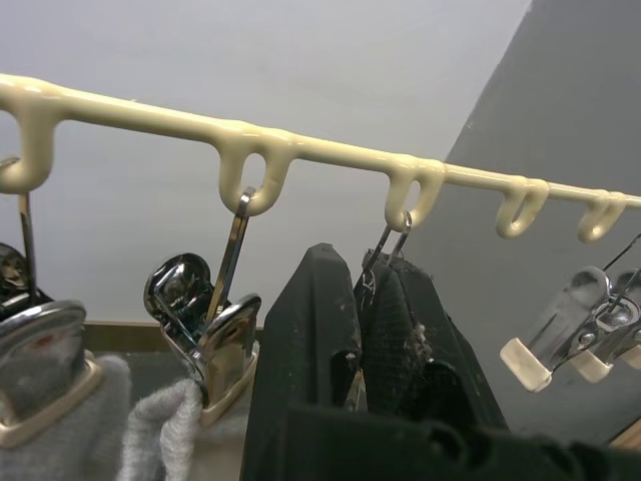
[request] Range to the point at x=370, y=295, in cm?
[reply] About 8.7 centimeters.
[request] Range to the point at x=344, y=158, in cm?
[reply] About 9.9 centimeters.
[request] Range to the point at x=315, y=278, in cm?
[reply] About 8.0 centimeters.
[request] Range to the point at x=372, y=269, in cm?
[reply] About 9.3 centimeters.
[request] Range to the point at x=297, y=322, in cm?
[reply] About 7.1 centimeters.
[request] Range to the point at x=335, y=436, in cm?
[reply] About 4.9 centimeters.
